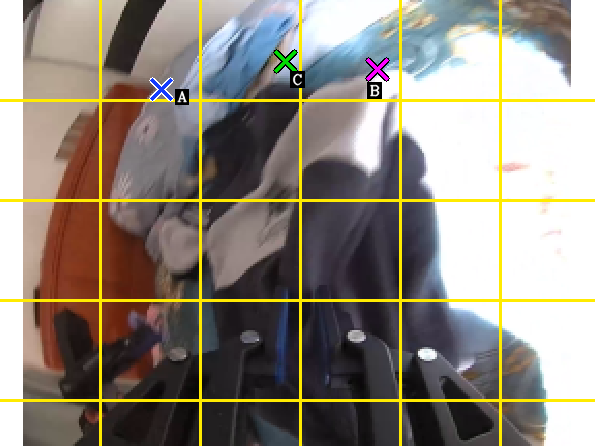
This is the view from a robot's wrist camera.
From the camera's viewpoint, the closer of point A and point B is point B.
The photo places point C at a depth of 34.7 centimetres.
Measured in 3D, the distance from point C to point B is 17.8 centimetres.
